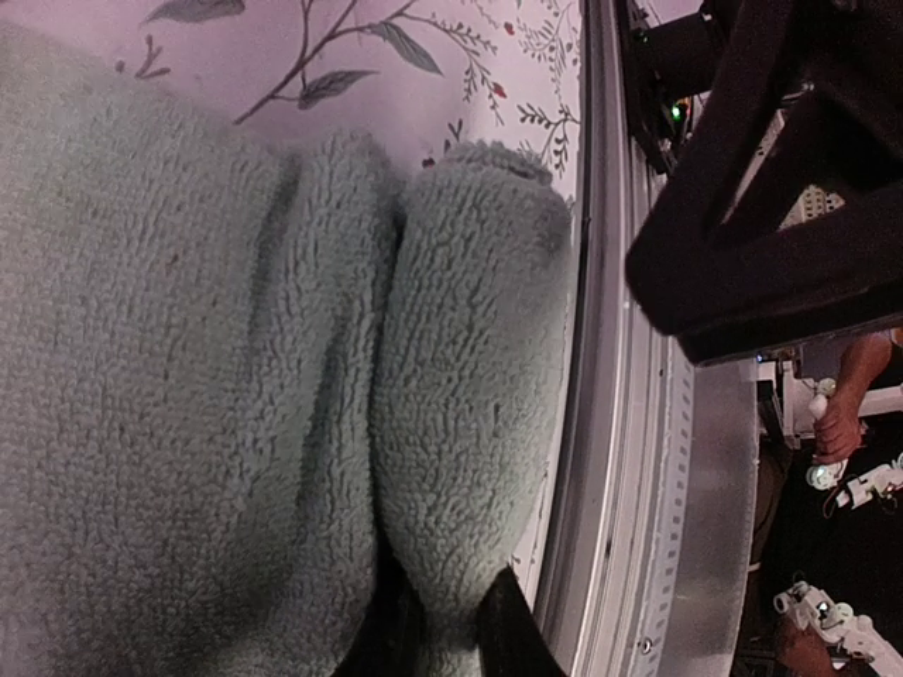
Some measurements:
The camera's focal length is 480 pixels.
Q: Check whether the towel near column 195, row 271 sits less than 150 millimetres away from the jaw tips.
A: Yes
